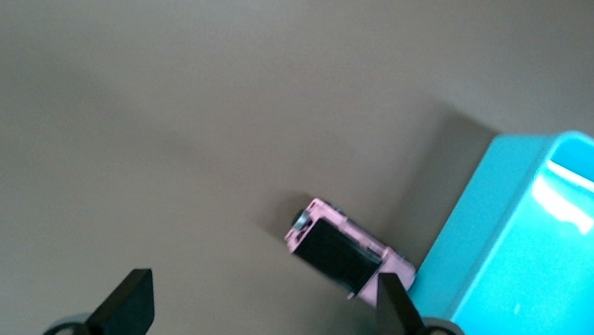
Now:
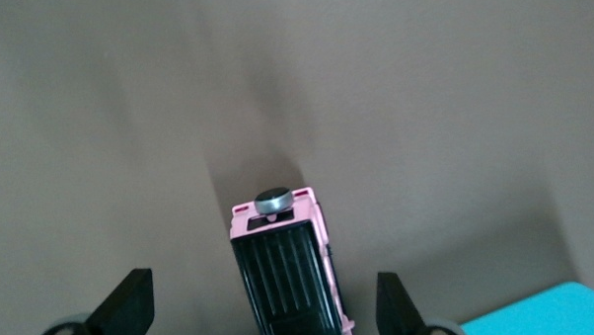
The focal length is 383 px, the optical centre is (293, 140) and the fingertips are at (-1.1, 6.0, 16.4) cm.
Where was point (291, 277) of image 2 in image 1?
[333, 250]
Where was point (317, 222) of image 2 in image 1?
[328, 214]
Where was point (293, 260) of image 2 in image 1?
[327, 241]
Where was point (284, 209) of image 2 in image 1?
[308, 220]
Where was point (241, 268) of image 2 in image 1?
[307, 262]
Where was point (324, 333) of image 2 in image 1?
[370, 265]
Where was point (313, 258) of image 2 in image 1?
[337, 233]
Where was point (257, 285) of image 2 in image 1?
[320, 265]
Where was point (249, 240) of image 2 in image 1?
[301, 247]
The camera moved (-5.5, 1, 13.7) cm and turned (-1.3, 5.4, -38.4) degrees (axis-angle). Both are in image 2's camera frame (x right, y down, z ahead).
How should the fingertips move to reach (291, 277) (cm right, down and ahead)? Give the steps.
In image 1: (333, 250)
Lens distortion: small
Without the rotation = (333, 250) rotated by (1.3, -5.4, 38.4) degrees = (225, 231)
Shift in x = 225 - 291 = -66 px
Pixels from centre = 225 - 293 = -68 px
Depth = (focal length * move right - pixels from centre * move ahead) / shift = (383 * (-5.5) - (-68) * 13.7) / (-66) = (-2106.5 - (-931.6)) / (-66) = -1174.9 / (-66) = 17.8 cm
Right of the camera = (x - centre x) * depth / focal length = (291 - 293) * 17.8 / 383 = -0.1 cm
Down from the camera = (y - centre y) * depth / focal length = (277 - 140) * 17.8 / 383 = 6.4 cm
From the fingertips = (right, down, depth) - fingertips = (-0.1, 6.4, 17.8) - (-1.1, 6.0, 16.4) = (1.0, 0.4, 1.4) cm
Between the fingers? maybe
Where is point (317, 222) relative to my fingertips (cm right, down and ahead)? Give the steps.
In image 1: (328, 214)
Lens distortion: small
Without the rotation = (328, 214) rotated by (1.3, -5.4, 38.4) degrees = (244, 200)
Shift in x = 244 - 317 = -73 px
Pixels from centre = 244 - 293 = -49 px
Depth = (focal length * move right - pixels from centre * move ahead) / shift = (383 * (-5.5) - (-49) * 13.7) / (-73) = (-2106.5 - (-671.3)) / (-73) = -1435.2 / (-73) = 19.7 cm
Right of the camera = (x - centre x) * depth / focal length = (317 - 293) * 19.7 / 383 = 1.2 cm
Down from the camera = (y - centre y) * depth / focal length = (222 - 140) * 19.7 / 383 = 4.2 cm
From the fingertips = (right, down, depth) - fingertips = (1.2, 4.2, 19.7) - (-1.1, 6.0, 16.4) = (2.3, -1.8, 3.3) cm
Between the fingers? no
